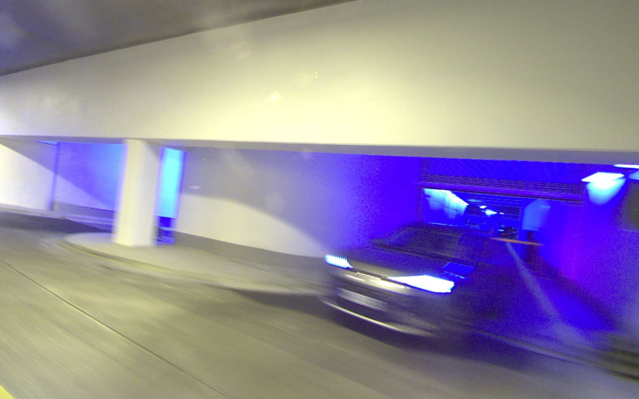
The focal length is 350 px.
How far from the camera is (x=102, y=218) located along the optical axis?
43.1 ft

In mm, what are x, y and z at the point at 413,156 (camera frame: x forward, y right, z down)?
(5199, 1381, -607)

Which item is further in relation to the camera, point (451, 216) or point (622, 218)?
point (451, 216)

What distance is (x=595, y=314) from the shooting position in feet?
23.3

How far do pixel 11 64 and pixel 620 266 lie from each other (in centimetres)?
1598

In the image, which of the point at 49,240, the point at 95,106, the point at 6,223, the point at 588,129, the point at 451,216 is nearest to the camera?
the point at 588,129

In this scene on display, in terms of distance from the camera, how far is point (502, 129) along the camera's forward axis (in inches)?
160

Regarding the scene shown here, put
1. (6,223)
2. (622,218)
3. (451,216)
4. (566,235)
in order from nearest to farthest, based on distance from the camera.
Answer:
(622,218) → (6,223) → (566,235) → (451,216)

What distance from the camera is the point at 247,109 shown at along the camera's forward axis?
236 inches

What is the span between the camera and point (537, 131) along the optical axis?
390 cm

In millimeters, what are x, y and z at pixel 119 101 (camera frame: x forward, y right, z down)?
(7986, -4583, -2159)

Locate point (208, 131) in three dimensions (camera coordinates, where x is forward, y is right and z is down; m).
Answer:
(6.46, -2.05, -1.22)

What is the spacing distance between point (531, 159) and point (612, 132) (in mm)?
839

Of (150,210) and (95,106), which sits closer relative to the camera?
(150,210)

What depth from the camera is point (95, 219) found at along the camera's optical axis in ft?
42.1

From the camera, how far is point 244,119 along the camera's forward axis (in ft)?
19.8

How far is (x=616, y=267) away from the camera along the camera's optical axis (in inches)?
249

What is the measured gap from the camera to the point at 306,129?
17.6 feet

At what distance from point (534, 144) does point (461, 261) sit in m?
1.88

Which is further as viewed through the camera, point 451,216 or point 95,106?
point 451,216

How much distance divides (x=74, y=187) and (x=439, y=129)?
13598 mm

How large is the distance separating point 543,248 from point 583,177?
6.54 metres

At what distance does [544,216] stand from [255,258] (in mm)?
13935
